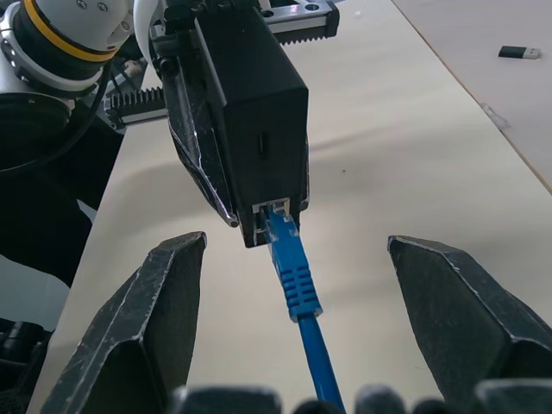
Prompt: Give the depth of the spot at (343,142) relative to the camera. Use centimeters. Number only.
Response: 31.3

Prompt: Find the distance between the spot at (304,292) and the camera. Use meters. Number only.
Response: 0.096

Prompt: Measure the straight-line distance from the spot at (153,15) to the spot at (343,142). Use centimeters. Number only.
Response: 21.8

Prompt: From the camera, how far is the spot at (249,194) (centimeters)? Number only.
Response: 10.5

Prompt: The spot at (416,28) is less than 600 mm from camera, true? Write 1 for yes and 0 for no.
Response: 1

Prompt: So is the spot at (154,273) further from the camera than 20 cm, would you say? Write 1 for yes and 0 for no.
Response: 0

